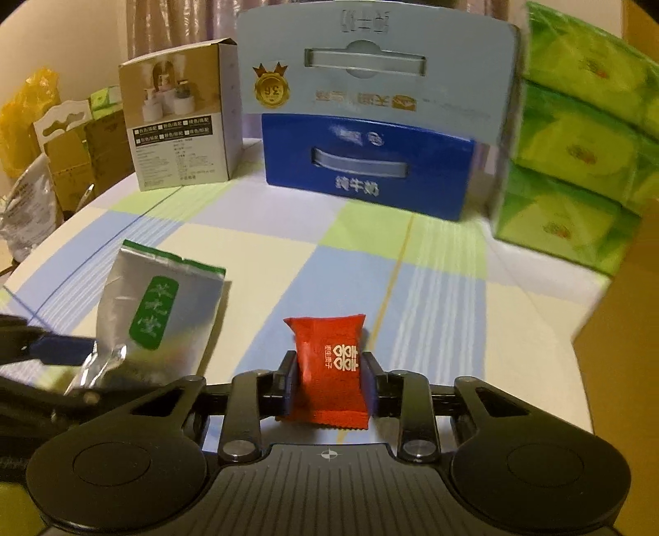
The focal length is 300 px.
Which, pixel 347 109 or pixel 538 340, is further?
pixel 347 109

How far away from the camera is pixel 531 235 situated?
0.850 feet

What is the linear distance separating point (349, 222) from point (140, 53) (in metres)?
1.790

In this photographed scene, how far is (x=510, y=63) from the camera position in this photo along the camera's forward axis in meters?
0.178

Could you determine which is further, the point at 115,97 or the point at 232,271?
the point at 115,97

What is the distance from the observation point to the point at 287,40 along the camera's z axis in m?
0.229

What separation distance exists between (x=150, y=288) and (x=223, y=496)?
0.507 ft

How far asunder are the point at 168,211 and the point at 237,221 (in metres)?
0.095

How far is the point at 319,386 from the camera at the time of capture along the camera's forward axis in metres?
0.134

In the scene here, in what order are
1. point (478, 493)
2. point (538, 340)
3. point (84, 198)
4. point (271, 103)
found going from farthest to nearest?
point (84, 198) > point (271, 103) > point (538, 340) > point (478, 493)

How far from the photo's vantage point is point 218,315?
8.00 inches

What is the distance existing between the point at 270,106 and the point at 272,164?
0.070 m

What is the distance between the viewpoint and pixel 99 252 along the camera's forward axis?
0.841 ft

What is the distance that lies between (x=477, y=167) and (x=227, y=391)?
349mm

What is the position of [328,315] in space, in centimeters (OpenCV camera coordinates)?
(0.1, 1.9, 20.5)

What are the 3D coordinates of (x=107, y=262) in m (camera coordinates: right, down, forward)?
(-0.216, -0.023, 0.246)

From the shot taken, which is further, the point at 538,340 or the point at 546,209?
the point at 546,209

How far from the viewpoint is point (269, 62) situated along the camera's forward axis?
0.250 meters

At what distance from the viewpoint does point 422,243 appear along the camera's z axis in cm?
26.9

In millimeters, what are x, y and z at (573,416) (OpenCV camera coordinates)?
(158, 84, 138)

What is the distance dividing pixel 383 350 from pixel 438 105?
8.60 inches

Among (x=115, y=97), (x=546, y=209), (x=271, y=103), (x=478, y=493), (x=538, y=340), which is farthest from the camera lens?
(x=115, y=97)

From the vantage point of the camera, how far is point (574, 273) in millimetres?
243
